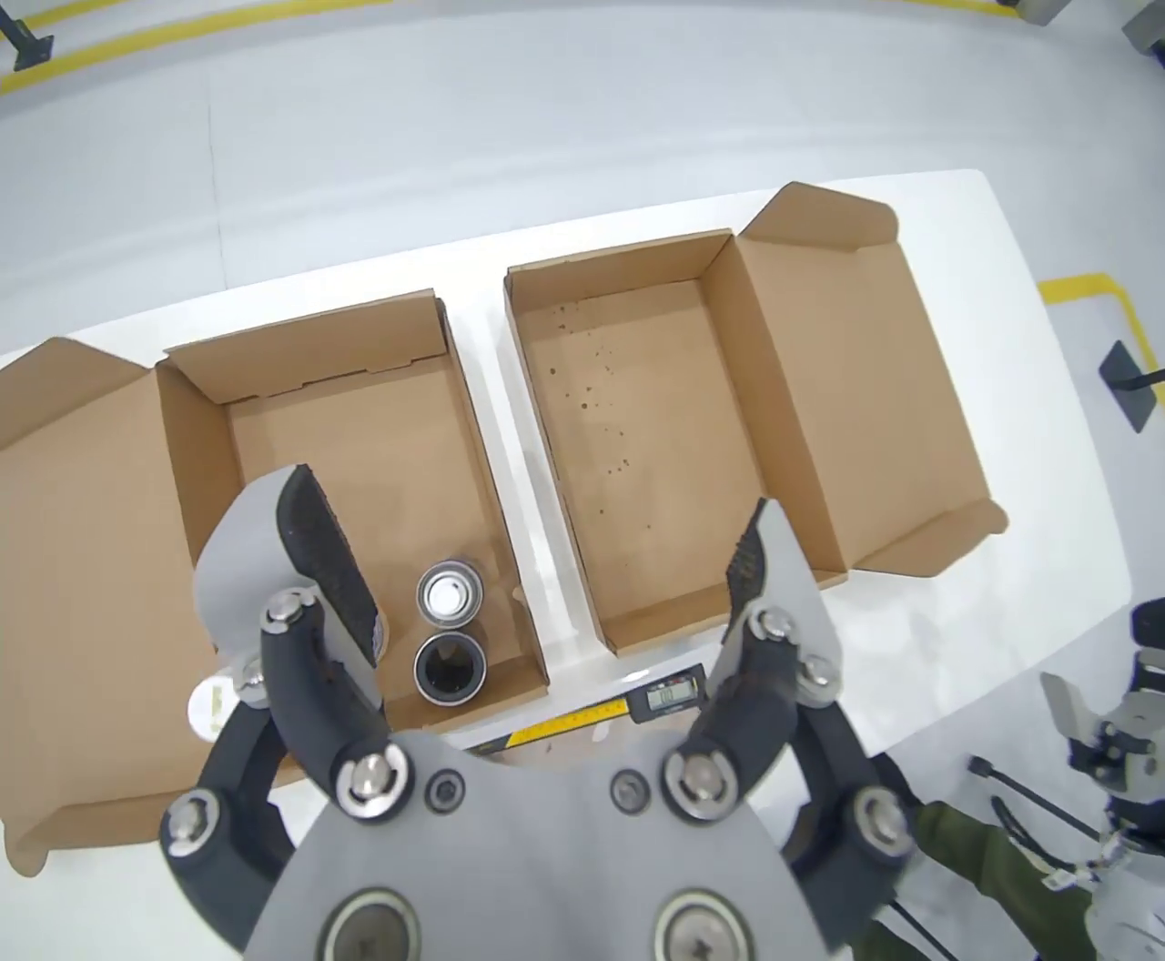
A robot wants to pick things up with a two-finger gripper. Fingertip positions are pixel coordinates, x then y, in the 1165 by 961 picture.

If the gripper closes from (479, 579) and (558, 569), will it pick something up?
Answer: No

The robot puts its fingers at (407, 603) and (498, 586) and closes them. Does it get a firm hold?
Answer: Yes

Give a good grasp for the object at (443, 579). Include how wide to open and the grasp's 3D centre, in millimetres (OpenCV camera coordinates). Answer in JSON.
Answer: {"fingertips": [[416, 561], [488, 619]], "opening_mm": 64, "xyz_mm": [-70, 74, 304]}

